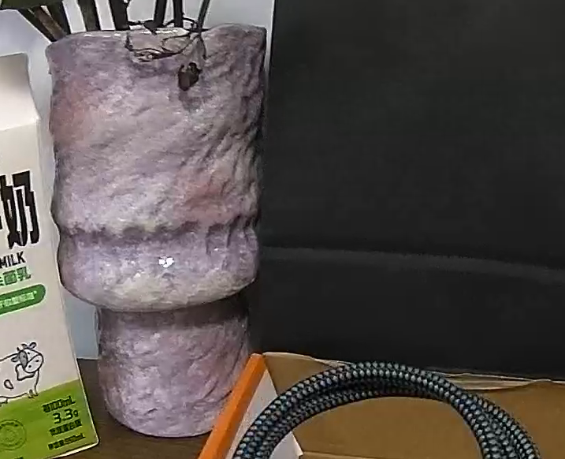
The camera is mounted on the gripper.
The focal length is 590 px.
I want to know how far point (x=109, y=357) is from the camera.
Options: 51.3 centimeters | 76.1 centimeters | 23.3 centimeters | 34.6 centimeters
34.6 centimeters
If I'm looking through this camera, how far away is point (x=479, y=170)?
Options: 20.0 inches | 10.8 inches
10.8 inches
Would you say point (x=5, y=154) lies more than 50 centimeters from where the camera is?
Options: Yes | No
No
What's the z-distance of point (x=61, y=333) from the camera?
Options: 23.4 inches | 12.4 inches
12.4 inches
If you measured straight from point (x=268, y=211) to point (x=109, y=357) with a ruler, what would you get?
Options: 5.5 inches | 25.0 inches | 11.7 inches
5.5 inches
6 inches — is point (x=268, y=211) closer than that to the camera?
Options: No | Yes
No
